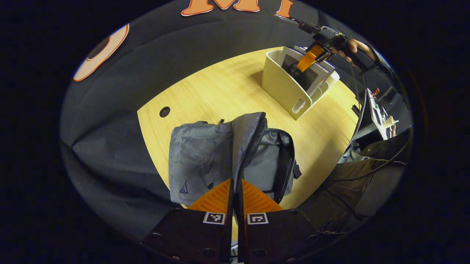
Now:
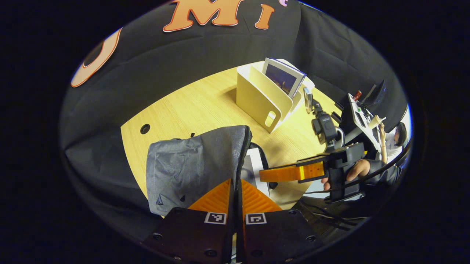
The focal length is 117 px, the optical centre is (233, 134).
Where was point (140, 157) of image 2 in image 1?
[160, 141]
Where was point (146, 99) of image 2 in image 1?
[164, 82]
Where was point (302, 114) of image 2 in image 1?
[324, 103]
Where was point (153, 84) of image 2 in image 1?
[172, 66]
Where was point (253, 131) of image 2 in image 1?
[279, 117]
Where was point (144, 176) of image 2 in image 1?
[165, 162]
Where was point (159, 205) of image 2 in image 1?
[183, 194]
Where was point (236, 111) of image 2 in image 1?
[262, 95]
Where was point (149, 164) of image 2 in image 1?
[173, 150]
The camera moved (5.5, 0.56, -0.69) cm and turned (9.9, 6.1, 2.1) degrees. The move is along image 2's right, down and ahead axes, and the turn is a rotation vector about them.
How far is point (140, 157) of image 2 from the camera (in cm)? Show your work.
Same point in image 1: (160, 141)
Lens distortion: too large to triangulate
Depth ≈ 34.9 cm
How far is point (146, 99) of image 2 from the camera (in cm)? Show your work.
Same point in image 1: (164, 82)
Lens distortion: too large to triangulate
Depth ≈ 43.9 cm
